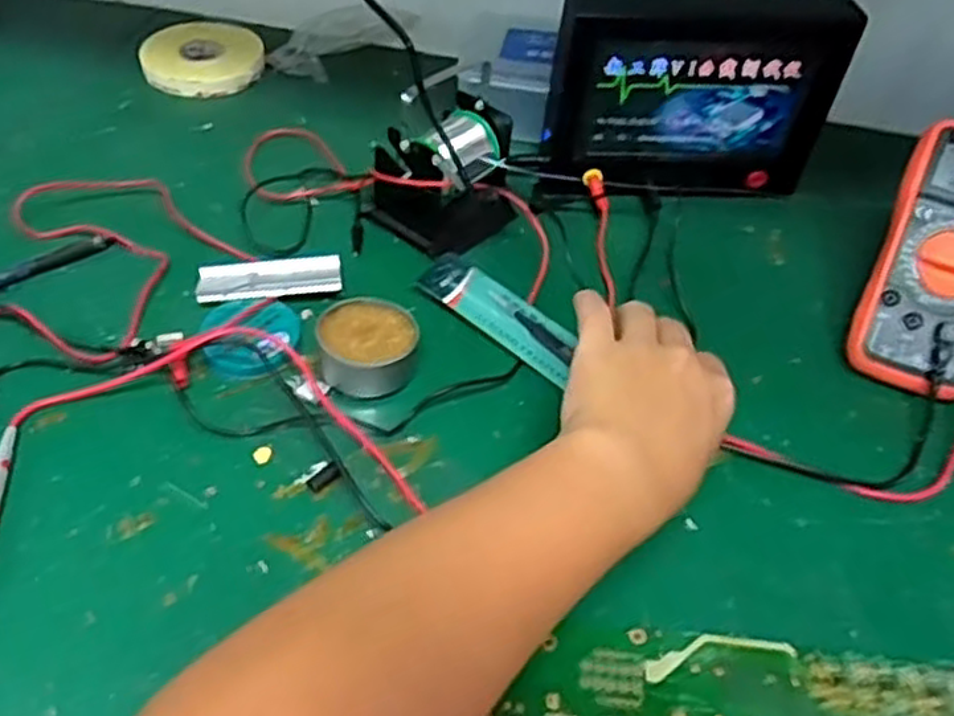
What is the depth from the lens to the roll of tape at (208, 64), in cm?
82.1
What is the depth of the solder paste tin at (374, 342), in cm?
54.8
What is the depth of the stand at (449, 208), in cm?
63.7
